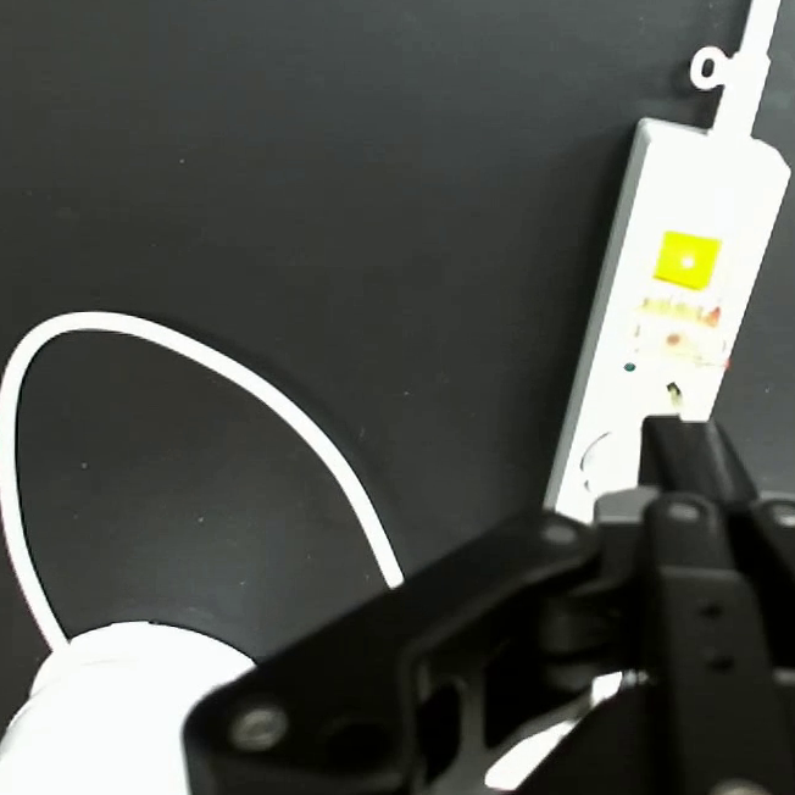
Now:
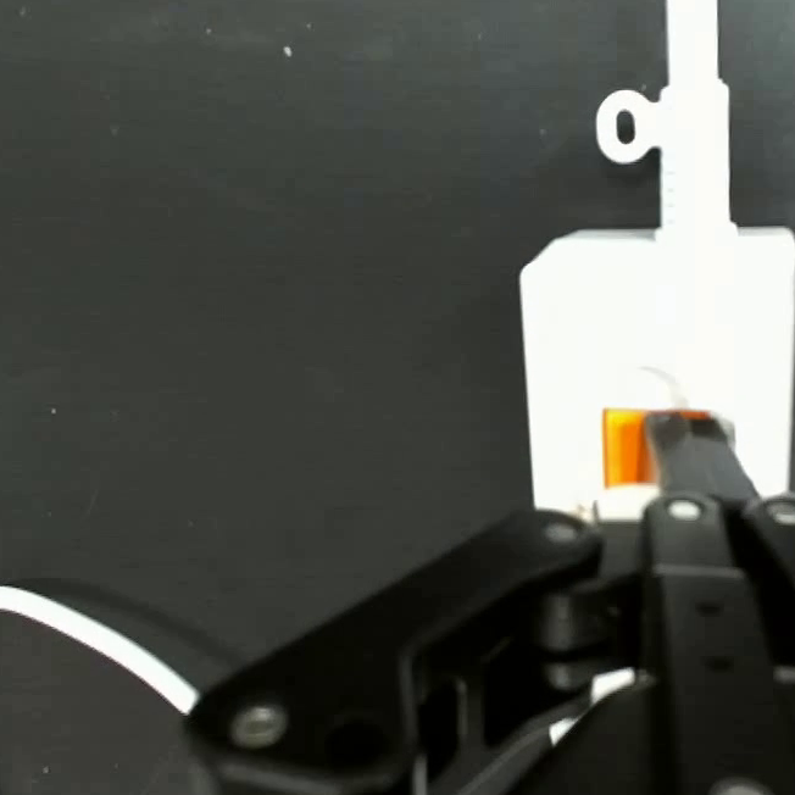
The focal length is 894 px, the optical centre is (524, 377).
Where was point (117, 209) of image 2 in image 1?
[294, 6]
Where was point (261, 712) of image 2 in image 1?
on the gripper
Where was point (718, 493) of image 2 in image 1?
on the gripper
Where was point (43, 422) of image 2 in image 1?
[170, 167]
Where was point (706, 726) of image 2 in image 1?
on the gripper
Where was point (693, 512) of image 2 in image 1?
on the gripper
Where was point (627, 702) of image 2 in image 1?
on the gripper
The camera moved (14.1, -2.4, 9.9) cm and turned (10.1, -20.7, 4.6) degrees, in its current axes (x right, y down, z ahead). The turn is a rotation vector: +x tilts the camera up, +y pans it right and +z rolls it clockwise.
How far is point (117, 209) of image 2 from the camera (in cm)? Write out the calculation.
Same point in image 1: (294, 6)
Lens distortion: small
With the camera's turn undone = (294, 6) rotated by (-10.1, 20.7, -4.6) degrees = (605, 194)
Disparity in x = 605 - 117 = 488 px
Pixels from centre = 605 - 524 = 81 px
Depth = (focal length * move right - pixels from centre * move ahead) / disparity = (894 * 14.1 - 81 * 9.9) / 488 = (12605.4 - 801.9) / 488 = 11803.5 / 488 = 24.2 cm
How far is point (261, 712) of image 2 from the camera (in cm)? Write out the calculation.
Same point in image 1: it moves with the camera, so can't triangulate
Estimated depth ~ 8.7 cm
